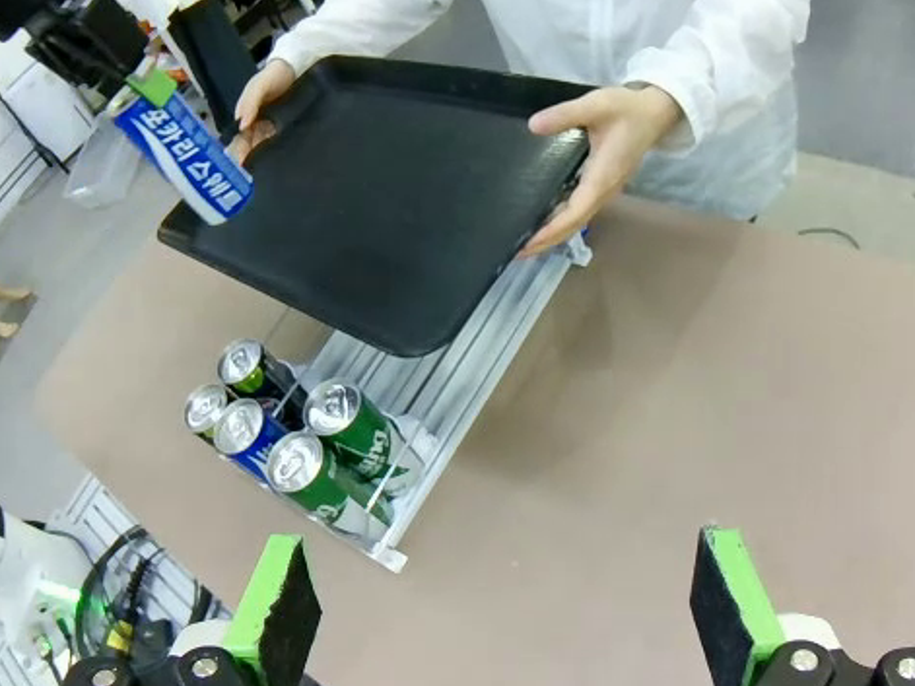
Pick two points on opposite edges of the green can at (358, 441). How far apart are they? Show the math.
Physical size ~ 4.9 cm
Opposite edges: (342, 458), (384, 415)
Size in the image = sqrt((384 - 342)**2 + (458 - 415)**2) = 60 px
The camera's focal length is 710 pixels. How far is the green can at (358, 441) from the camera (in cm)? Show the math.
Distance = focal length * physical size / size in the image = 710 * 4.9 / 60 = 58.0 cm
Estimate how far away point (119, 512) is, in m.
0.920
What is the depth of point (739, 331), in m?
0.642
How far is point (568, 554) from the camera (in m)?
0.568
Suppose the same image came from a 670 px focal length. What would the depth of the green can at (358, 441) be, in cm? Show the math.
Distance = focal length * physical size / size in the image = 670 * 4.9 / 60 = 54.7 cm
